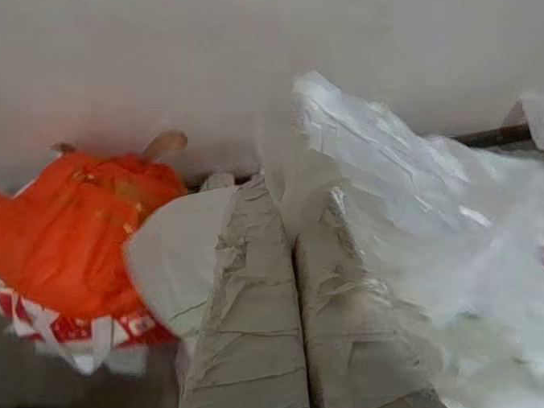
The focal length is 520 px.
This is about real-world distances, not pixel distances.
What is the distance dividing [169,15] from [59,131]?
0.754 feet

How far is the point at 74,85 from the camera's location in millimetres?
552

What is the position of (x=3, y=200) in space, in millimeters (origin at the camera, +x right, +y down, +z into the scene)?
(-310, -3, 581)

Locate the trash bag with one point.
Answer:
(432, 252)

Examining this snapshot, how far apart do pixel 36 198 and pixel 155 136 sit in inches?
6.87

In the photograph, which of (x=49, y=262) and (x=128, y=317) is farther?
(x=128, y=317)

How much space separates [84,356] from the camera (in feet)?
2.215

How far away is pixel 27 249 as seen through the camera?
1.805 ft

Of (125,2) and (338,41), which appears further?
(338,41)

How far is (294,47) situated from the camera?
57.8 centimetres

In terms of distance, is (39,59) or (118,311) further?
(118,311)

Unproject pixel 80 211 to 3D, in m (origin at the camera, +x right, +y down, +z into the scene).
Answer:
(-0.217, 0.009, 0.572)

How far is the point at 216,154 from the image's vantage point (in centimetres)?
76.8

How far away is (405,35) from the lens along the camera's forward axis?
1.969ft

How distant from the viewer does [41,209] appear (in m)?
0.568

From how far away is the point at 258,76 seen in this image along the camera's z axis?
611 mm

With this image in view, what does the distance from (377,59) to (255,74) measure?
0.147m

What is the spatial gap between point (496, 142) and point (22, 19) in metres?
0.771
